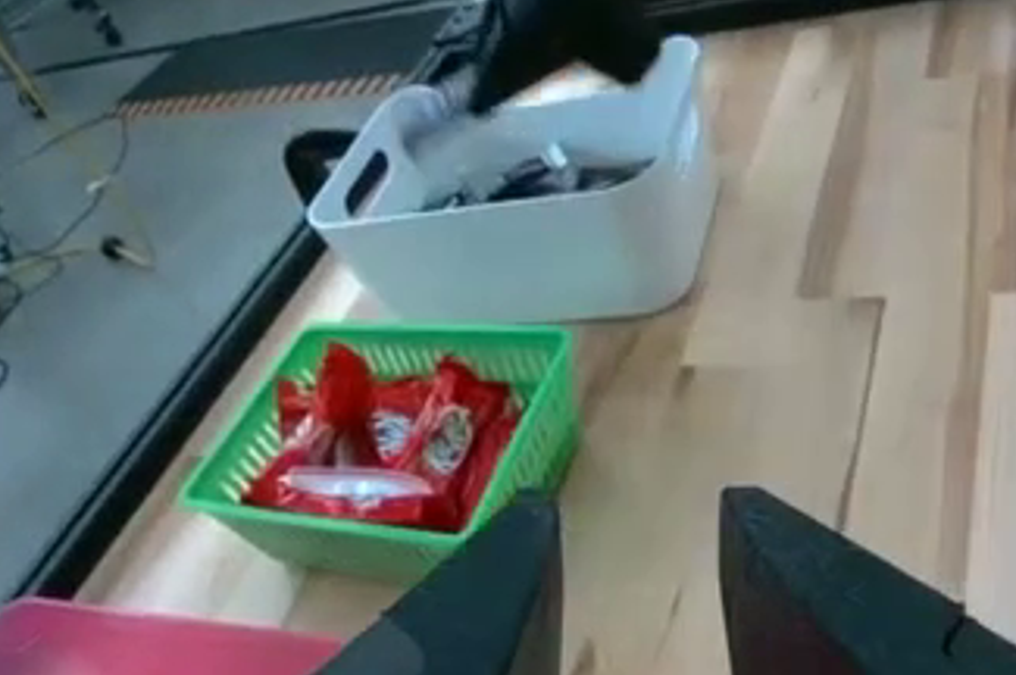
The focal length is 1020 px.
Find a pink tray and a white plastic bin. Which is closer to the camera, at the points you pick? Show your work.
Pink tray: at (73, 670), depth: about 41.1 cm
White plastic bin: at (586, 254), depth: about 47.8 cm
Comparison: 41.1 < 47.8
Answer: pink tray
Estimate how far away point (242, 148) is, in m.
3.166
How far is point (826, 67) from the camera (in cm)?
61.8
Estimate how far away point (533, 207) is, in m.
0.461
